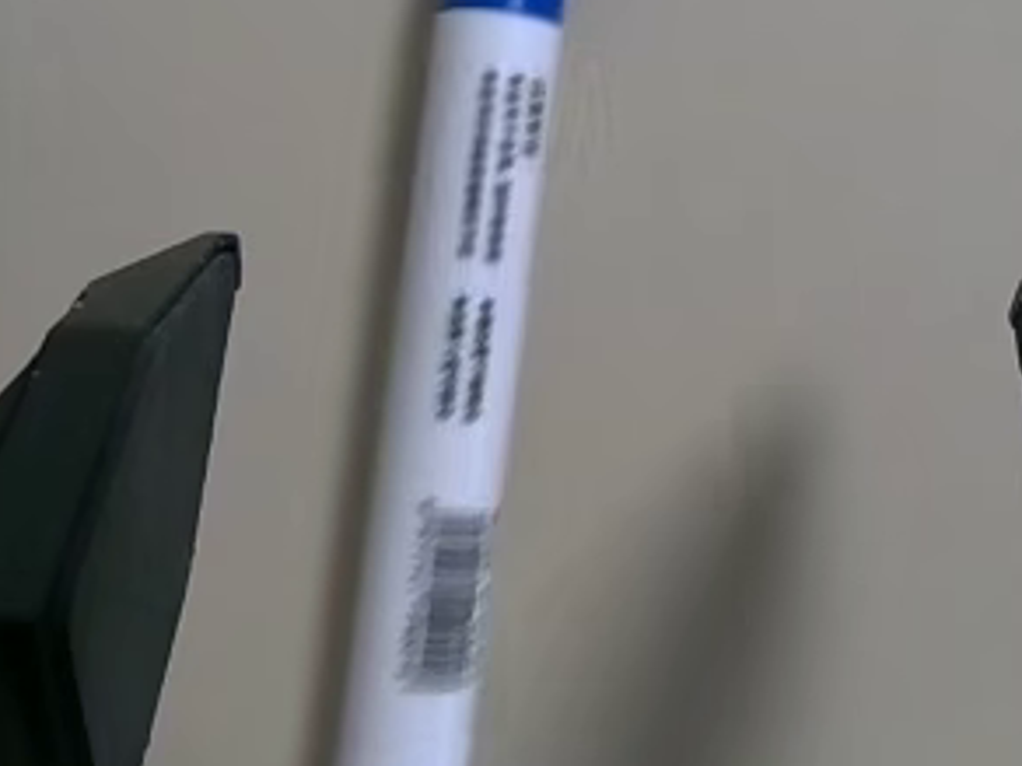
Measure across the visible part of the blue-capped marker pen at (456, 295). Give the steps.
Actual size ≈ 1.3 cm
Edge pixels: (401, 288), (526, 304)
Size in pixels = sqrt((526 - 401)^2 + (304 - 288)^2) = 126 px
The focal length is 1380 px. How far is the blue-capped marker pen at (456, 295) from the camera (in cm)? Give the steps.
Distance = focal length * actual size / size in pixels = 1380 * 1.3 / 126 = 14.2 cm
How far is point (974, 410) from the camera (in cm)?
15.2
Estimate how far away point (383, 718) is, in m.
0.146
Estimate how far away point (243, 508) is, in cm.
15.9
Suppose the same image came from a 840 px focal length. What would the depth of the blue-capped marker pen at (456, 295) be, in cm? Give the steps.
Distance = focal length * actual size / size in pixels = 840 * 1.3 / 126 = 8.7 cm
